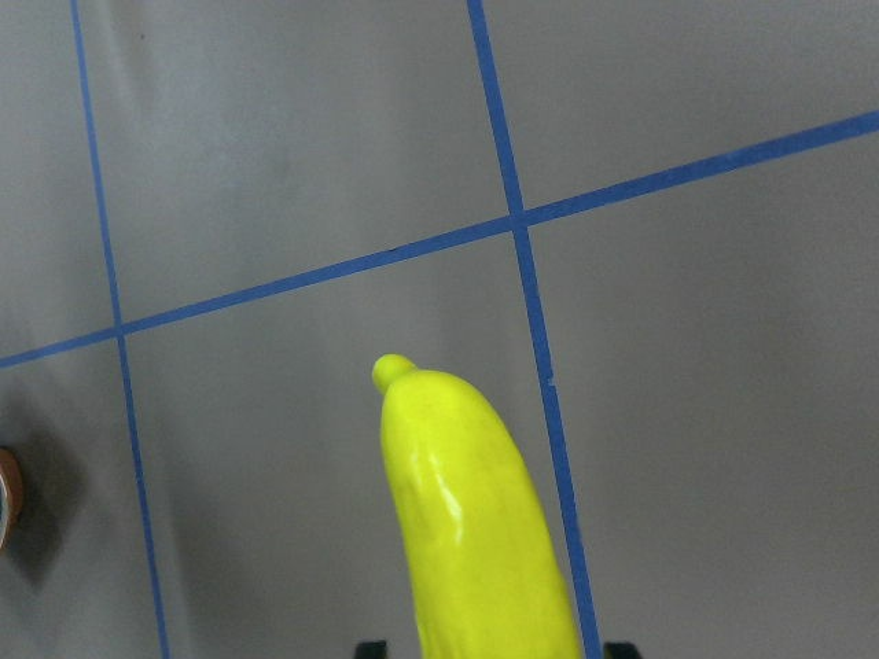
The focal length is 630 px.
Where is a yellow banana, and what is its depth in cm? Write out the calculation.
Pixel: (489, 591)
Edges: (400, 522), (536, 495)
Span in pixels = √((536 − 400)² + (522 − 495)²) = 139 px
Physical span ≈ 3.4 cm
Distance = focal length × physical span ÷ span in pixels = 630 × 3.4 ÷ 139 = 15.4 cm
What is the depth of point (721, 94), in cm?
34.4
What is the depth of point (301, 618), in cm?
49.7
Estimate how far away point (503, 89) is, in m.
0.403
